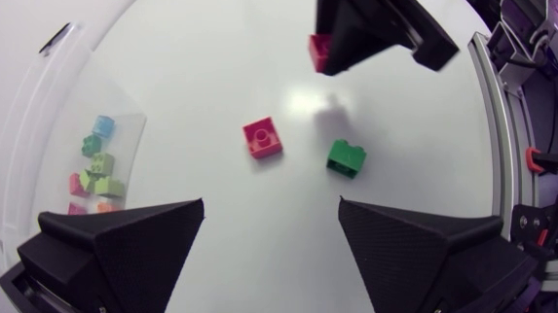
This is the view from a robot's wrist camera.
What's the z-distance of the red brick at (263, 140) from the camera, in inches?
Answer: Approximately 8.4 inches.
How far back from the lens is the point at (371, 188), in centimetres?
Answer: Looks like 20.6 centimetres.
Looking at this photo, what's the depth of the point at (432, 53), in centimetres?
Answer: Around 7.4 centimetres.
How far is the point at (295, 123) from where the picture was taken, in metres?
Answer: Its depth is about 0.239 metres.
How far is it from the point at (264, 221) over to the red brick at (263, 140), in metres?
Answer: Straight line: 0.080 metres.
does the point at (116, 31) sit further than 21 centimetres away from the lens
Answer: yes
